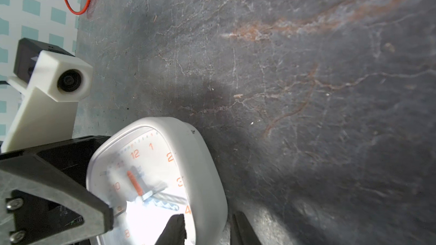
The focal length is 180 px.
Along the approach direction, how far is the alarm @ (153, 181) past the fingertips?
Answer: 36 mm
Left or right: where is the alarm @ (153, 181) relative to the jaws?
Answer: left
